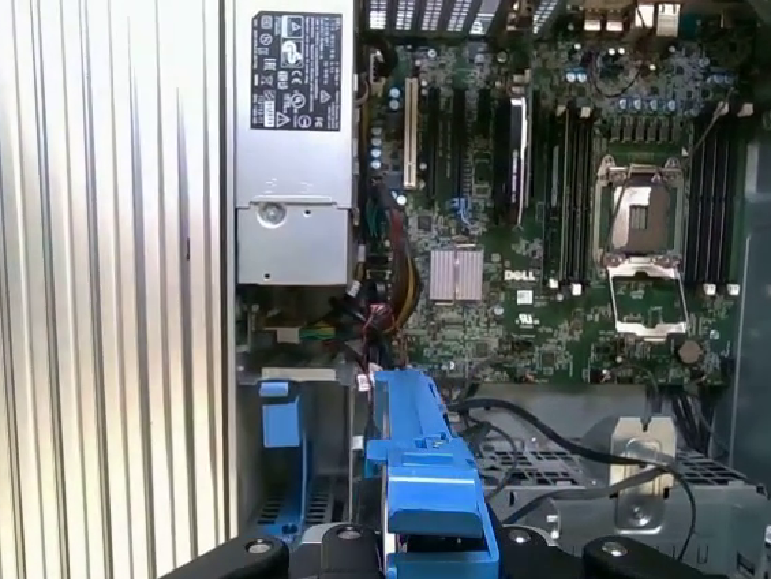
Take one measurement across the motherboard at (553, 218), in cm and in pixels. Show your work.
Real size ≈ 29.3 cm
Edges: (551, 381), (557, 38)
Apparent size = √((557 − 551)² + (381 − 38)²) = 343 px
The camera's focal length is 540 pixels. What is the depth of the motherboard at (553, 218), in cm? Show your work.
Depth = focal length × real size / apparent size = 540 × 29.3 / 343 = 46.1 cm
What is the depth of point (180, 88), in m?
0.476
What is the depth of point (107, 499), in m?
0.513
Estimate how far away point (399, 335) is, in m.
0.475
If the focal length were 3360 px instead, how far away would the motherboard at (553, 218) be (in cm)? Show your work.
Depth = focal length × real size / apparent size = 3360 × 29.3 / 343 = 287.0 cm
